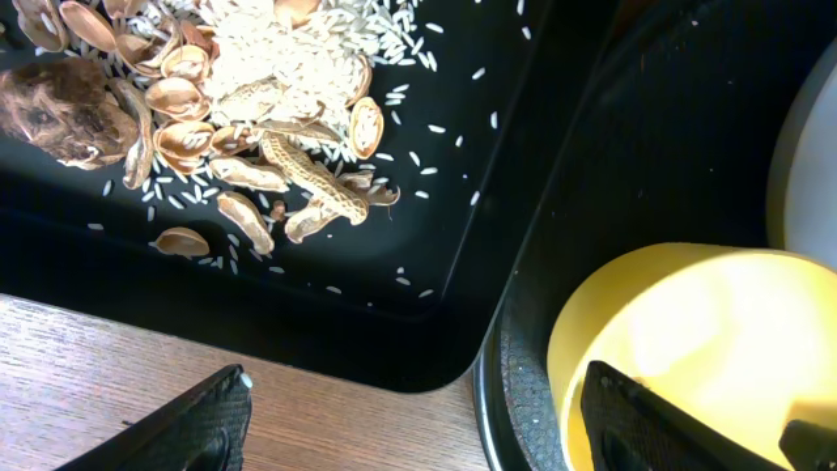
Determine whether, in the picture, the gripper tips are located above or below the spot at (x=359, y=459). Above
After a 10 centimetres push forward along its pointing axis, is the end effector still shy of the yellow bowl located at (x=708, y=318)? No
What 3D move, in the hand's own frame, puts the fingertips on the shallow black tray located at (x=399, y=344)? Left: 0.7 centimetres, down: 4.7 centimetres, forward: 7.0 centimetres
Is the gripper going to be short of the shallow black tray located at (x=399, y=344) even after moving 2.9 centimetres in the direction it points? Yes
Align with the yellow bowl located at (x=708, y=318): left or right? Right
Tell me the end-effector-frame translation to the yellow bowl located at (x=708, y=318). Right: 12.9 centimetres, down: 4.3 centimetres, forward: 8.2 centimetres
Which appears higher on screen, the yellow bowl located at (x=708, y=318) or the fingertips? The yellow bowl located at (x=708, y=318)
